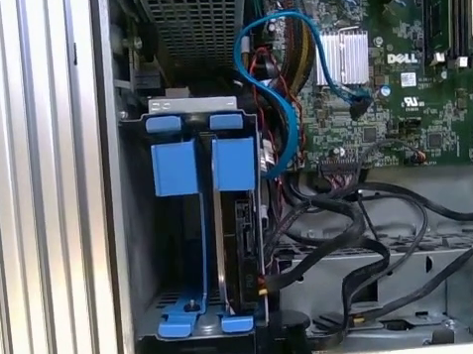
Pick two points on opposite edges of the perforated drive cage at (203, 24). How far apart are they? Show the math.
Real span: about 4.9 cm
Endpoints: (156, 26), (240, 24)
Span in the image = sqrt((240 - 156)^2 + (26 - 24)^2) = 84 px
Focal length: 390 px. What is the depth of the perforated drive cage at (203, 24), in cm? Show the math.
Distance from the camera = focal length * real span / span in the image = 390 * 4.9 / 84 = 22.8 cm
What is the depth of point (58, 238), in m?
0.349
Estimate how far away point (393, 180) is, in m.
0.357
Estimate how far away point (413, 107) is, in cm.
34.1
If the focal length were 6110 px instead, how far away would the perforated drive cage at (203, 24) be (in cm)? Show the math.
Distance from the camera = focal length * real span / span in the image = 6110 * 4.9 / 84 = 356.4 cm
